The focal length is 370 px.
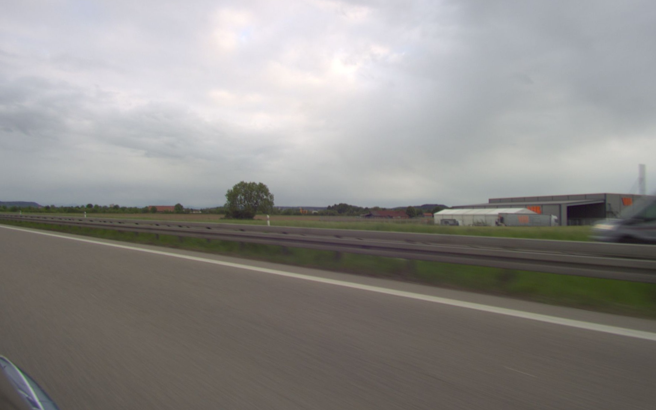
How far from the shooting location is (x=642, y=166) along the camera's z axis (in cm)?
1870

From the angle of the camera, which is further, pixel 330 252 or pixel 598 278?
pixel 330 252

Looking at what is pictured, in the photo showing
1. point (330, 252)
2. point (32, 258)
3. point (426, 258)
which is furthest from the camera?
point (32, 258)

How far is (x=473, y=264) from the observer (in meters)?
6.89

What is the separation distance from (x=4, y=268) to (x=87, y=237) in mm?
10845

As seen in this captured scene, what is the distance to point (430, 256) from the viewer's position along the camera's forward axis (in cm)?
738

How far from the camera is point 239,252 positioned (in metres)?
11.6

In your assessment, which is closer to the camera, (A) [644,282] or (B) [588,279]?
(A) [644,282]

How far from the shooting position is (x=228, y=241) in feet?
38.7

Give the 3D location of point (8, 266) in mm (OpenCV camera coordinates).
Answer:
(-8116, 1512, 9464)

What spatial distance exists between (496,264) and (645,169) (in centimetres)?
1743

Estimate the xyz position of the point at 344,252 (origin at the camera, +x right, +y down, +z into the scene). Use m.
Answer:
(0.38, 1.07, 8.79)

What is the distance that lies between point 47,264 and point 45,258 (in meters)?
1.65

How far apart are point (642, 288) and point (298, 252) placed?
24.1 feet

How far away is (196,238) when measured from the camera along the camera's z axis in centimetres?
1307

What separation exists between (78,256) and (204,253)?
3.67 metres

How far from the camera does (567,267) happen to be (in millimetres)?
5918

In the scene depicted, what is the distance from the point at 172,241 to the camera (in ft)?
48.9

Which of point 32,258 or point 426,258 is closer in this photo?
point 426,258

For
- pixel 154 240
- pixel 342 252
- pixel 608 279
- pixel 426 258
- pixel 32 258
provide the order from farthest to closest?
1. pixel 154 240
2. pixel 32 258
3. pixel 342 252
4. pixel 426 258
5. pixel 608 279

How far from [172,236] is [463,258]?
11.2m

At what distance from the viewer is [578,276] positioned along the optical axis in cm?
610

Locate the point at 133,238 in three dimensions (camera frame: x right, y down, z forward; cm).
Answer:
(-877, 147, 1689)
